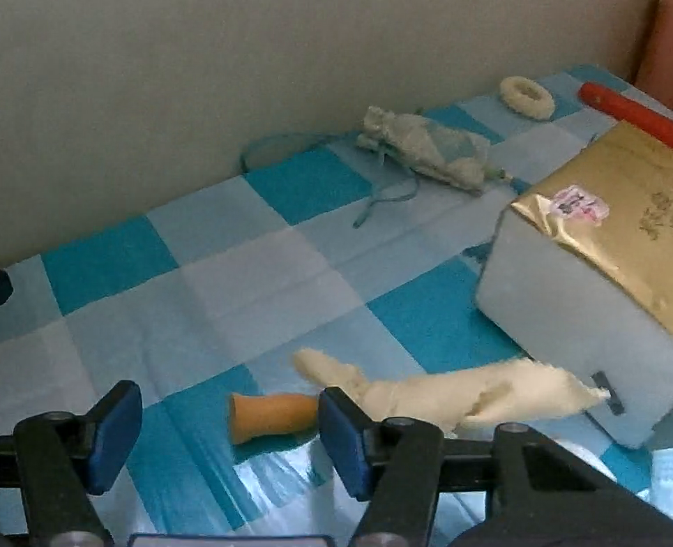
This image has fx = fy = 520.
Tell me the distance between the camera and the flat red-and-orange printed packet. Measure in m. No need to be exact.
not in view
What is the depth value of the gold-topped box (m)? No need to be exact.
0.16 m
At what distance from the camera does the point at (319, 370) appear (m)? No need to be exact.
0.17 m
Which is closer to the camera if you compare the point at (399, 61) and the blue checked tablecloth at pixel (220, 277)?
the blue checked tablecloth at pixel (220, 277)
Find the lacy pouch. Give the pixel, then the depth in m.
(424, 141), 0.26 m
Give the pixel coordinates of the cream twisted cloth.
(458, 390)
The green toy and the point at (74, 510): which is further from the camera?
not in this picture
